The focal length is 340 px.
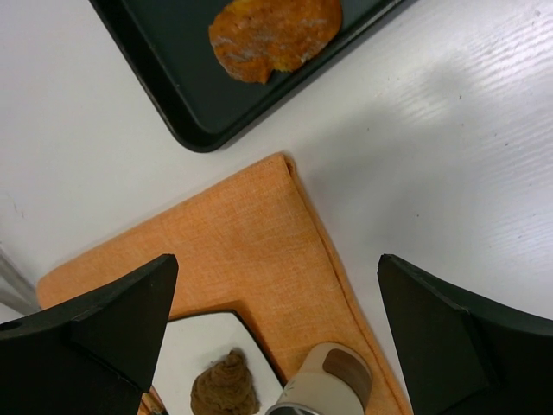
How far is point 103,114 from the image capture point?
37.0cm

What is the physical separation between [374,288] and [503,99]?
0.170 m

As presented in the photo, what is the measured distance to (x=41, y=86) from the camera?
0.401 metres

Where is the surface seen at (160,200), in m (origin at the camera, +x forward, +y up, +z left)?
(0.370, 0.013, 0.134)

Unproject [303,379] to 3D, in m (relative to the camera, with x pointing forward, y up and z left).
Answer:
(0.281, -0.140, -0.017)

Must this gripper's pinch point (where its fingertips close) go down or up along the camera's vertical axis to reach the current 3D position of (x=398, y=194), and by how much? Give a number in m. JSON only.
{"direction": "up", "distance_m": 0.035}

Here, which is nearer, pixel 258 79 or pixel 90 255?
pixel 258 79

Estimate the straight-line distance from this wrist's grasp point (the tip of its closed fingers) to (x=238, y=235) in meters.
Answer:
0.173

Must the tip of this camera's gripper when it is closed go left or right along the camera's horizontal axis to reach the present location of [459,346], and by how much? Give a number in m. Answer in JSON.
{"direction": "right", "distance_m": 0.046}

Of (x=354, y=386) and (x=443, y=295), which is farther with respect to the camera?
(x=354, y=386)

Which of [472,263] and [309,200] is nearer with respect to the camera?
[472,263]

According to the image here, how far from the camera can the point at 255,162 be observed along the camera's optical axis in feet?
0.960

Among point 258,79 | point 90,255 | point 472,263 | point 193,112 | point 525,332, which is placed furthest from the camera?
point 90,255

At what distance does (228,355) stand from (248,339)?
37 mm

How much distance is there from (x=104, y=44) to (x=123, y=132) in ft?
0.289

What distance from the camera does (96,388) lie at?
86 millimetres

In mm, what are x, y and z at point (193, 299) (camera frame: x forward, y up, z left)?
(383, -99, 101)

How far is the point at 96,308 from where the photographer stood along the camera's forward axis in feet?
0.286

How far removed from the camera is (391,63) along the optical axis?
237 mm

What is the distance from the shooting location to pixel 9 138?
1.508ft

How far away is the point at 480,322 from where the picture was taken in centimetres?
7.3

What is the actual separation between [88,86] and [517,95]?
0.398 m

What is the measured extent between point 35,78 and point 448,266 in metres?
0.488

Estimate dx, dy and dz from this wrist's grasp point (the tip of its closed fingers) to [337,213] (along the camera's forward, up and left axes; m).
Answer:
(0.139, 0.020, -0.049)

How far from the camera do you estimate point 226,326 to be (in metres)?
0.352

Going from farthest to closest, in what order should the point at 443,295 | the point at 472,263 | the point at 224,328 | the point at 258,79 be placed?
the point at 224,328, the point at 258,79, the point at 472,263, the point at 443,295

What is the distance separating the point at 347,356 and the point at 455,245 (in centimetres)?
13.6
